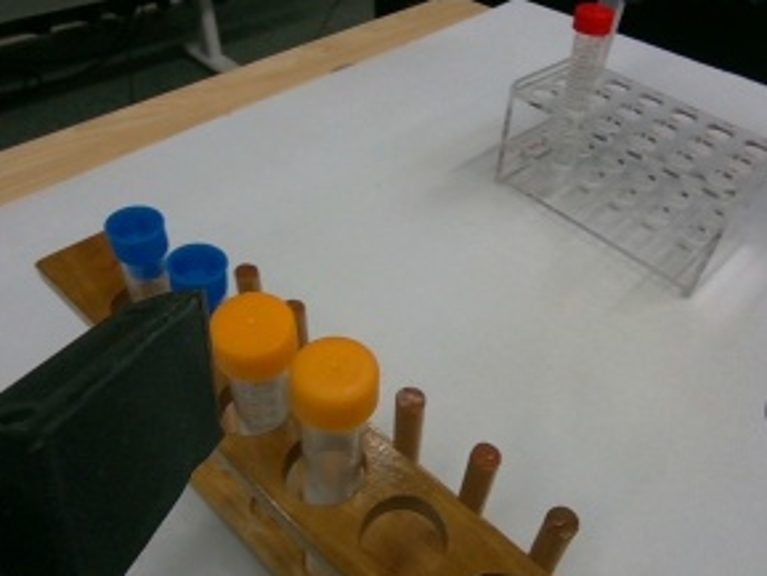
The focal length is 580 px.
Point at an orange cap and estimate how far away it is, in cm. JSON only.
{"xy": [333, 372], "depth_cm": 13.3}
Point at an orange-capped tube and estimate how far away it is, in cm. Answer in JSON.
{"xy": [253, 319], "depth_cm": 14.4}
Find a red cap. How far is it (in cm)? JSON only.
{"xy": [593, 11], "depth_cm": 30.8}
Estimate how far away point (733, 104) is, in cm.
52.0
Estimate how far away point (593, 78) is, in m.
0.333
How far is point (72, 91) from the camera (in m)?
1.633
